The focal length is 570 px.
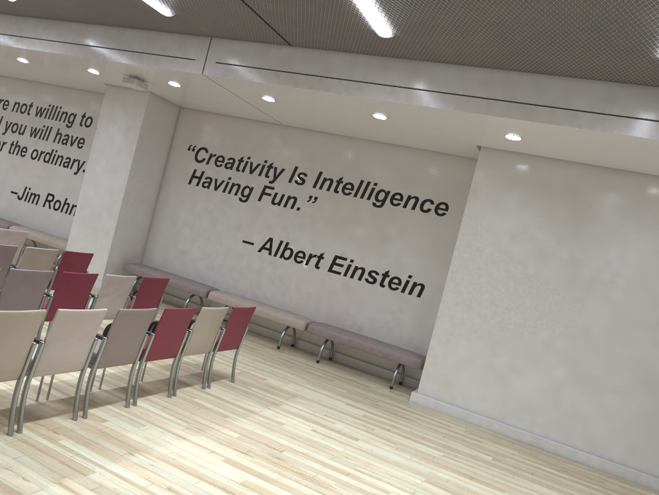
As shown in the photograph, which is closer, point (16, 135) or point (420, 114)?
point (420, 114)

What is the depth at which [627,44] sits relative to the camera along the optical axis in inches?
187

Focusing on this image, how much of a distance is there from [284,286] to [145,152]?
347 centimetres

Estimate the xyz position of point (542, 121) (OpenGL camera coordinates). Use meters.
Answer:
(2.17, 1.29, -5.82)

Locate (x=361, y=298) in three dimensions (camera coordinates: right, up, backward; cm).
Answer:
(50, -78, -892)

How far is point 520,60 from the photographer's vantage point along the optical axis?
567 cm

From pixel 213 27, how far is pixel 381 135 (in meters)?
2.82

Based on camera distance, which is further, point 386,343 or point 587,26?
point 386,343

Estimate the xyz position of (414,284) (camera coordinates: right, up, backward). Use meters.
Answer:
(1.28, -0.55, -8.62)

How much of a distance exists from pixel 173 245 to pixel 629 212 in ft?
24.2

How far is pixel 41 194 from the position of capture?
11.8m

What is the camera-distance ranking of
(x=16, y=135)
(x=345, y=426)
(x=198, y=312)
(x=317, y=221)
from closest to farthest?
(x=345, y=426), (x=317, y=221), (x=198, y=312), (x=16, y=135)

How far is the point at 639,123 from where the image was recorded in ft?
18.0

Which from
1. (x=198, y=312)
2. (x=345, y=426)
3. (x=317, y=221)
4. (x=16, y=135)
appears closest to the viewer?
(x=345, y=426)

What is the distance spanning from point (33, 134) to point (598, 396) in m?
11.6

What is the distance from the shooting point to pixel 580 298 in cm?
694

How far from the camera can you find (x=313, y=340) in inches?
361

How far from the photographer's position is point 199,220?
10212 mm

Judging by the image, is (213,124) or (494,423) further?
(213,124)

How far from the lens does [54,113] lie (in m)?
11.8

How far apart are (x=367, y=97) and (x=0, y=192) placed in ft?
30.9

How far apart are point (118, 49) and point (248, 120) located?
250 centimetres

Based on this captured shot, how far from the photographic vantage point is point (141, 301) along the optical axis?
21.4ft
